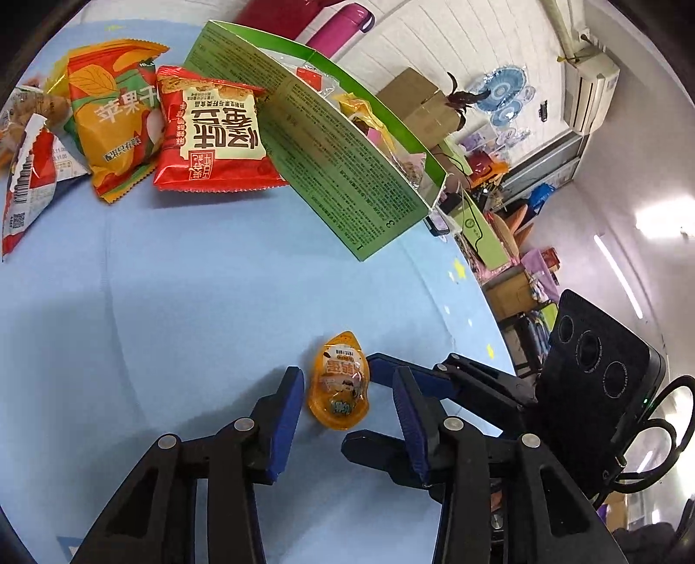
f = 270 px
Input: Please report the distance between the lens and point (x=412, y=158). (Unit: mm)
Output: Approximately 197 millimetres
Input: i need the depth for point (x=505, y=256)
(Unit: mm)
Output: Approximately 837 millimetres
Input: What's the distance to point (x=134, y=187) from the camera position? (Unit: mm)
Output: Approximately 101 millimetres
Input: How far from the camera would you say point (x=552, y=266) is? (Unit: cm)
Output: Approximately 218.9 centimetres
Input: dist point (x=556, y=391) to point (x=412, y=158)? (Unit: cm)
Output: Approximately 20.5 centimetres
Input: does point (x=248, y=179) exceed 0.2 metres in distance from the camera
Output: No
